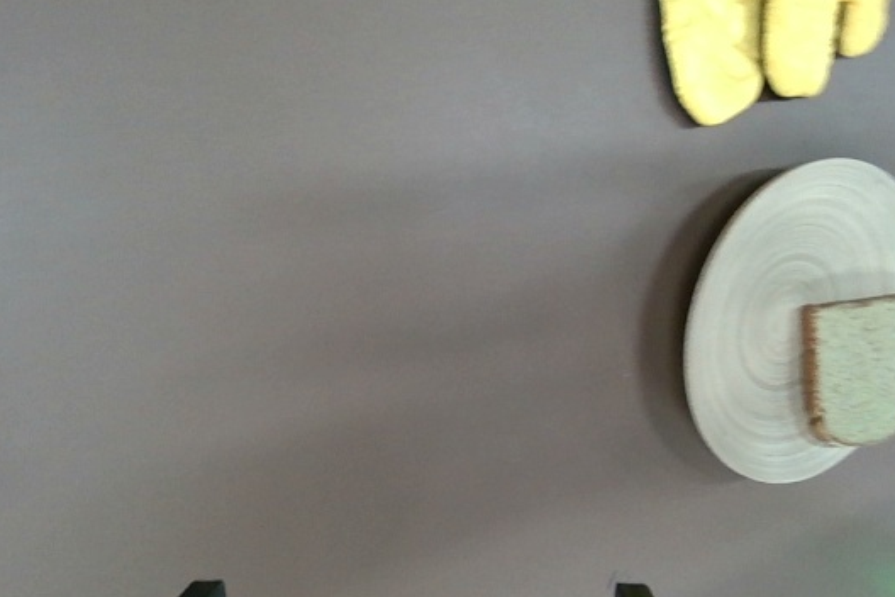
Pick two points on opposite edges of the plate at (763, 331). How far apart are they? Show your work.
Real size: about 29.7 cm
Edges: (717, 454), (891, 176)
Size in pixels = sqrt((891 - 717)^2 + (454 - 176)^2) = 328 px
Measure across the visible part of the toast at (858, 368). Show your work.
Real size: about 14.1 cm
Edges: (856, 301), (861, 445)
Size in pixels = sqrt((861 - 856)^2 + (445 - 301)^2) = 144 px
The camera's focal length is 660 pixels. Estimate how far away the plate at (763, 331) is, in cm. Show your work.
Depth = focal length * real size / size in pixels = 660 * 29.7 / 328 = 59.8 cm
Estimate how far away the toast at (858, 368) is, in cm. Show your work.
Depth = focal length * real size / size in pixels = 660 * 14.1 / 144 = 64.6 cm
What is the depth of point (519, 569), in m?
0.580
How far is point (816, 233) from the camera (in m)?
0.599
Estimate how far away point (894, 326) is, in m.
0.631
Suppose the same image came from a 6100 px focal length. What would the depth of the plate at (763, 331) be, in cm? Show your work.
Depth = focal length * real size / size in pixels = 6100 * 29.7 / 328 = 552.3 cm
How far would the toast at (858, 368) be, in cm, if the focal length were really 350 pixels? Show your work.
Depth = focal length * real size / size in pixels = 350 * 14.1 / 144 = 34.3 cm
